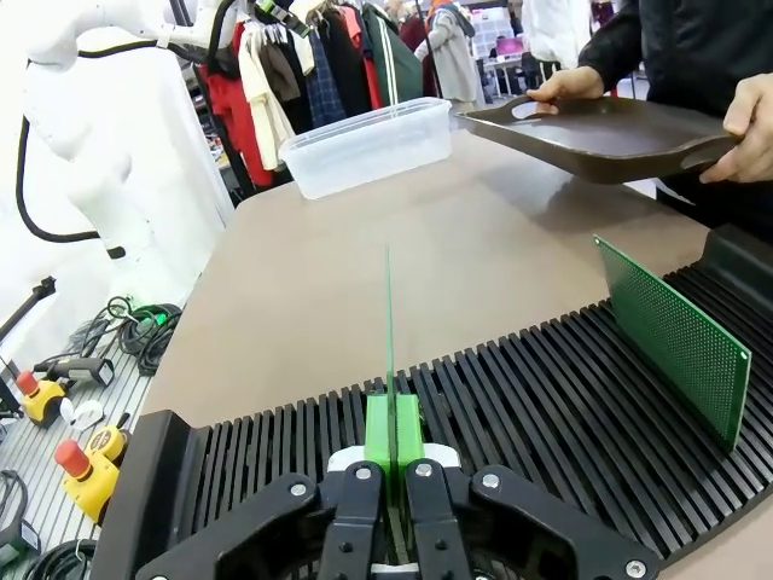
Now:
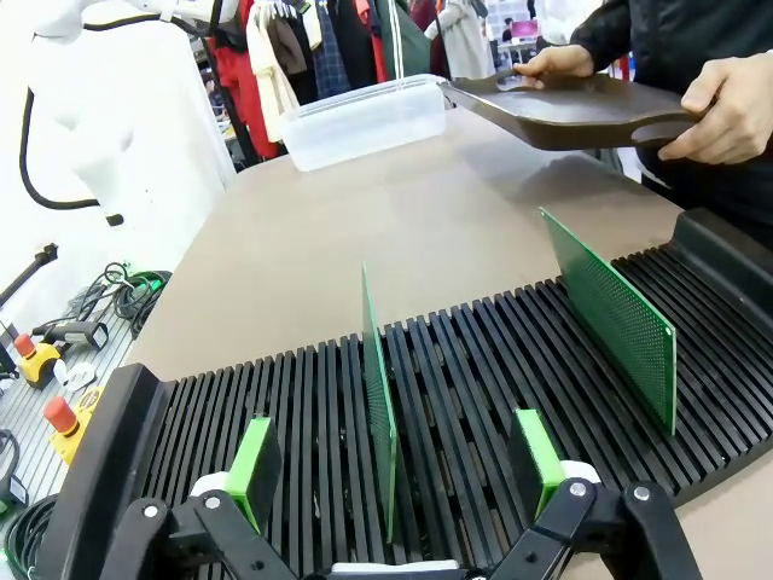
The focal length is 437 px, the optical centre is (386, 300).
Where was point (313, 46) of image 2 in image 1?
[306, 72]
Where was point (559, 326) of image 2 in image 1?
[611, 351]
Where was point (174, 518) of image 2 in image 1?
on the gripper
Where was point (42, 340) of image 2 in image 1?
[45, 377]
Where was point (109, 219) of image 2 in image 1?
[110, 251]
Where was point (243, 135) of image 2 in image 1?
[237, 164]
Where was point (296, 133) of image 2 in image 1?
[301, 161]
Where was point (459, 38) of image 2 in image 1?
[448, 58]
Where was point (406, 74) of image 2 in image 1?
[401, 97]
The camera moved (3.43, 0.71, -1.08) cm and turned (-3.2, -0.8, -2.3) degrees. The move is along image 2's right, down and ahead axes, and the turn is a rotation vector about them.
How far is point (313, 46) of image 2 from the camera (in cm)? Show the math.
Same point in image 1: (306, 72)
Lens distortion: too large to triangulate
Depth ~ 165.3 cm
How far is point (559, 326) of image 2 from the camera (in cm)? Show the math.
Same point in image 1: (611, 351)
Lens distortion: too large to triangulate
Depth ~ 25.5 cm
